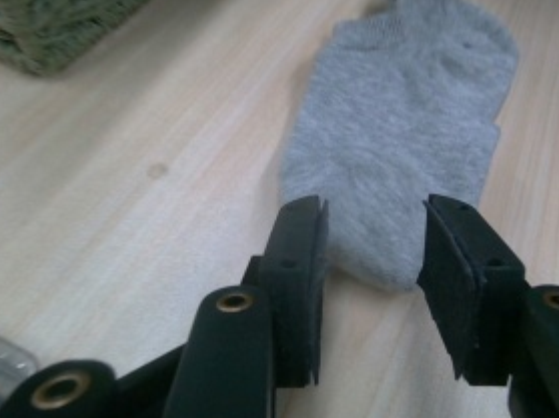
What distance separates the point at (447, 41) from the camera, in centimetres? A rough figure will do.
Answer:
19cm
What's the 3D distance the point at (333, 215) to the point at (537, 399), in centimetres? A rough figure will do.
Answer:
8cm
the point at (19, 289) or the point at (525, 241) nearer to camera
Answer:
the point at (19, 289)
Tell me the distance between the camera and the point at (333, 215). Report lengths in centimetres. A rough figure will do.
Answer:
13cm
How far off is the point at (367, 307) from whoever took this picture, in centimetres? A rough figure will do.
Answer:
13cm
